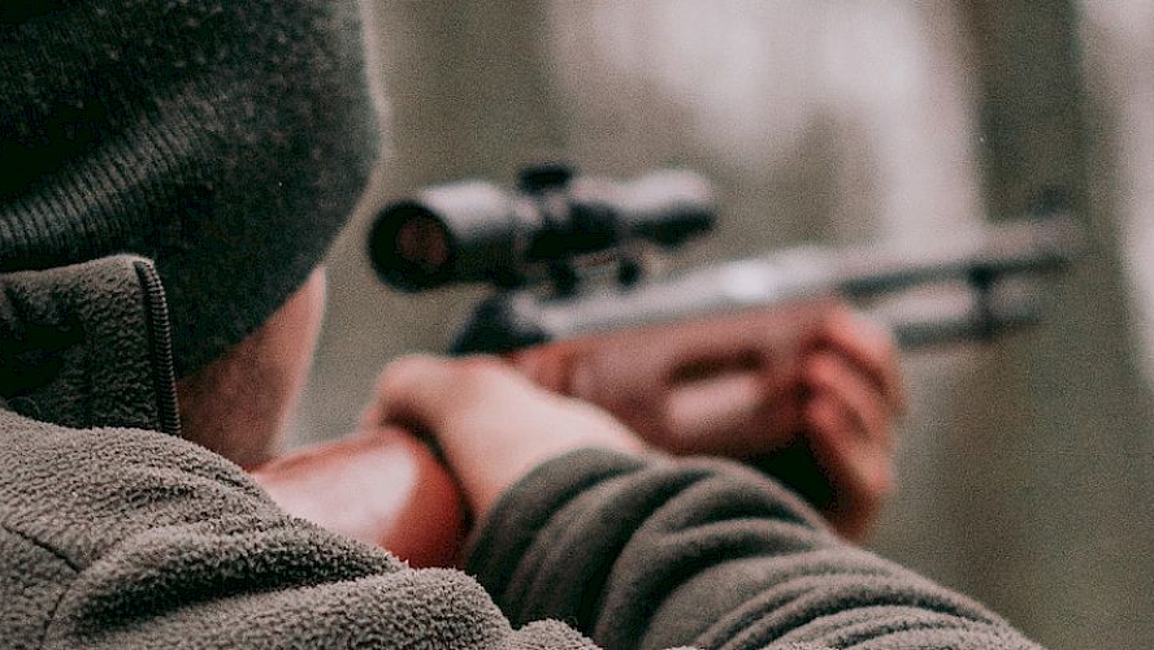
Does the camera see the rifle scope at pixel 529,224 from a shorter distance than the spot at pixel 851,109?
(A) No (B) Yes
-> (B)
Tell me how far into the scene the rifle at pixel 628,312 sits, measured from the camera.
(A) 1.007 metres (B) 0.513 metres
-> (A)
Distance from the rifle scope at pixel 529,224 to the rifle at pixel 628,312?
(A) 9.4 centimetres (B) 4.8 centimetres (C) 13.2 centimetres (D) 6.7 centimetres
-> (A)
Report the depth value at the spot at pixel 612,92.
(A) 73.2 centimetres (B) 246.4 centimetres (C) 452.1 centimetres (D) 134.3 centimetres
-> (D)
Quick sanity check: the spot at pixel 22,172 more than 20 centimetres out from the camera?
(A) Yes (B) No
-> (A)
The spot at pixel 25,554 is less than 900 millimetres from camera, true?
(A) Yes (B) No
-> (A)
